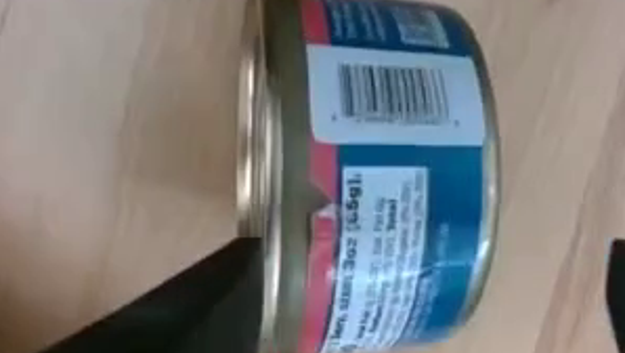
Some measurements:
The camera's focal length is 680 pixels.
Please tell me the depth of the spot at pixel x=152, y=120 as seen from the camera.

Looking through the camera, the spot at pixel x=152, y=120 is about 0.19 m away.

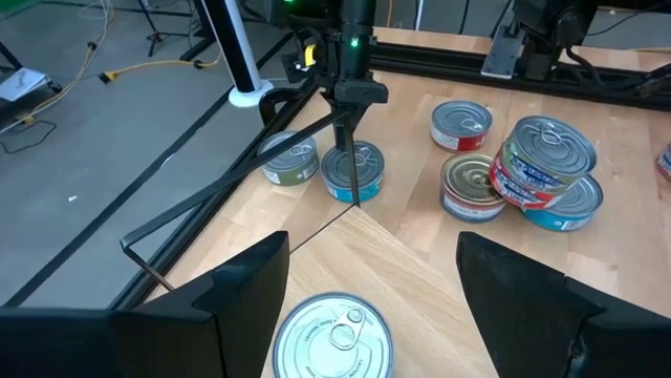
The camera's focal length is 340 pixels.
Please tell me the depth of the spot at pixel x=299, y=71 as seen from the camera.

Looking through the camera, the spot at pixel x=299, y=71 is about 0.38 m away.

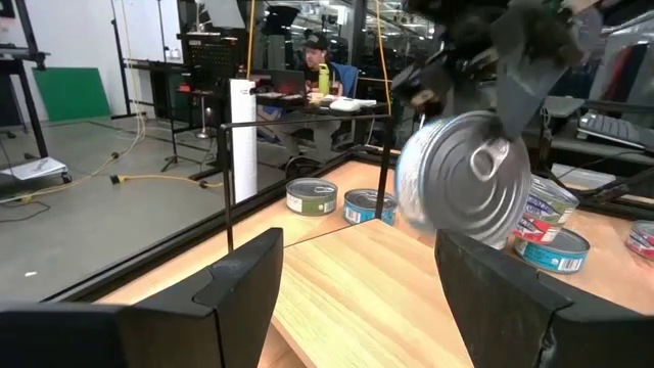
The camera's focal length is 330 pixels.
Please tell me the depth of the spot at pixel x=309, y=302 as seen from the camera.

Looking through the camera, the spot at pixel x=309, y=302 is about 0.28 m away.

